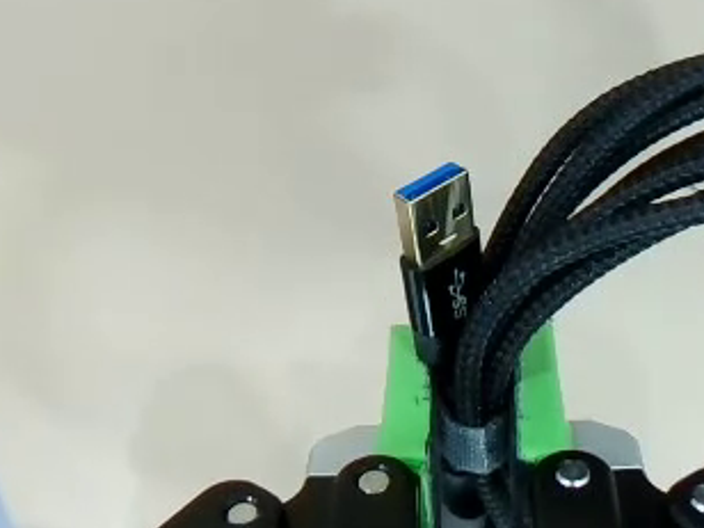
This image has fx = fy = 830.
Between point (387, 469) and the blue-tongued USB plug seen at (437, 234), the distance is 41 millimetres.
The blue-tongued USB plug seen at (437, 234) lies at roughly 136 millimetres from the camera.
Seen from the camera, point (700, 257) lies at a depth of 302 millimetres.
Point (24, 202) lies at roughly 356 millimetres from the camera.
In this image, the depth of point (1, 35) is roughly 326 millimetres.
The estimated depth of point (291, 257) from the camera is 339 millimetres.
Point (618, 113) sits 127 millimetres from the camera.
